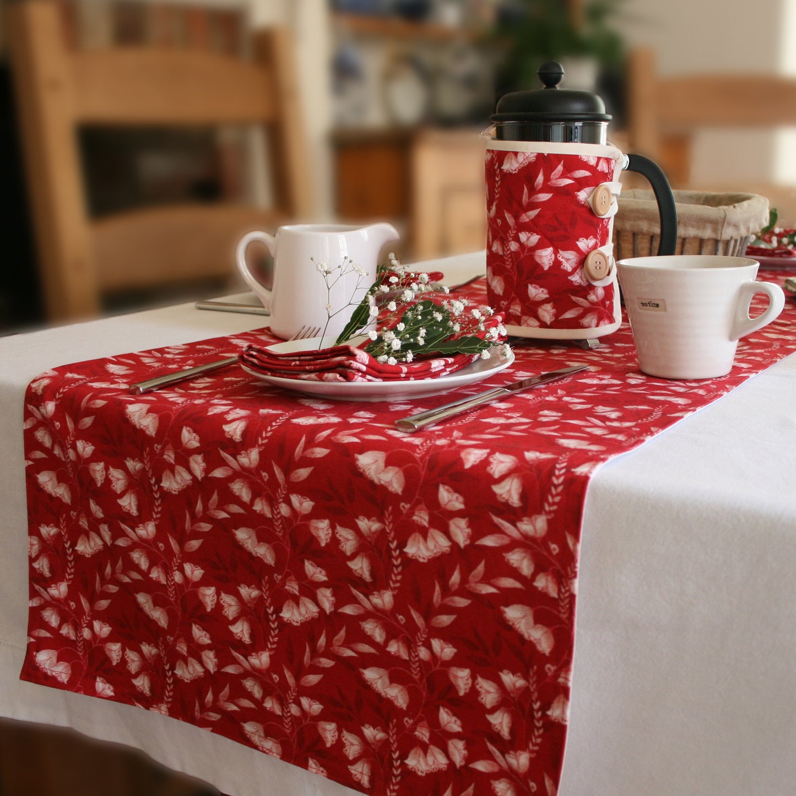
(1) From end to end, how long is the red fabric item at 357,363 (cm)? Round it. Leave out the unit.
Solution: 20
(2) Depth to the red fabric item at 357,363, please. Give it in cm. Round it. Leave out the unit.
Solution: 105
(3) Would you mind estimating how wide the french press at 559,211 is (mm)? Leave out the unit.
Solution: 167
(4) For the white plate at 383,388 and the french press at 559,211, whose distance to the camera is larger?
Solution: french press
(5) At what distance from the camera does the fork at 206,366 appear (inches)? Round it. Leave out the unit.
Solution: 46
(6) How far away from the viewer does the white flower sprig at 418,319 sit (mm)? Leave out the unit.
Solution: 1135
